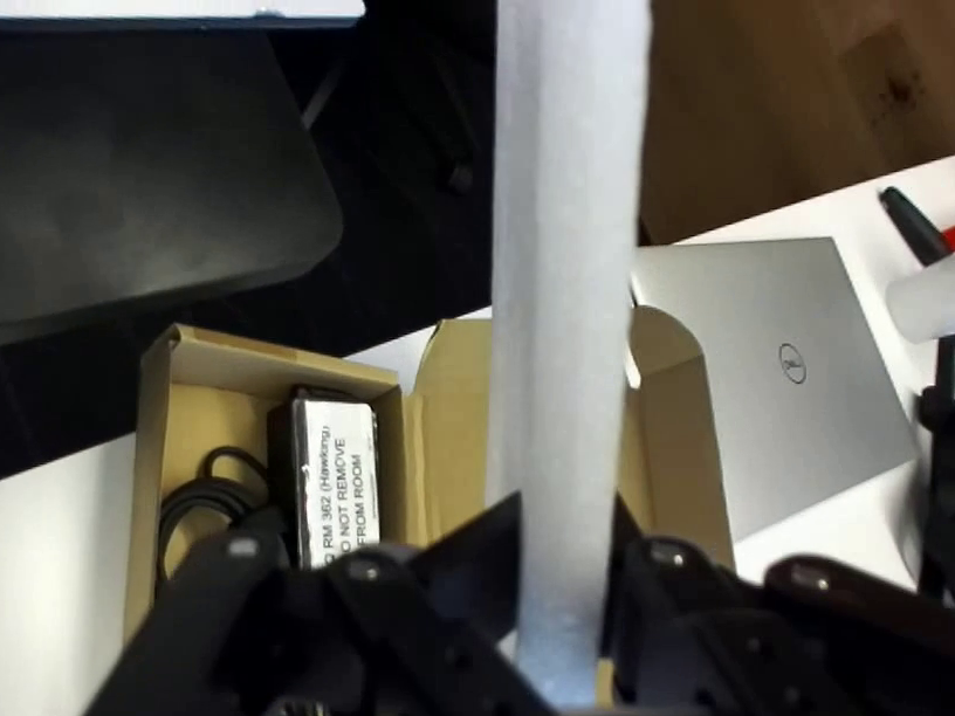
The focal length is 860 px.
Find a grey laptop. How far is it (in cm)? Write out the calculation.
Position in the image: (808, 417)
Opposite edges: (723, 245), (828, 496)
Size in pixels = sqrt((828 - 723)^2 + (496 - 245)^2) = 272 px
Actual size ≈ 23.8 cm
Depth = focal length * actual size / size in pixels = 860 * 23.8 / 272 = 75.2 cm
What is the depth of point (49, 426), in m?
1.081
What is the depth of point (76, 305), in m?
0.248
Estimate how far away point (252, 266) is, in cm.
28.7
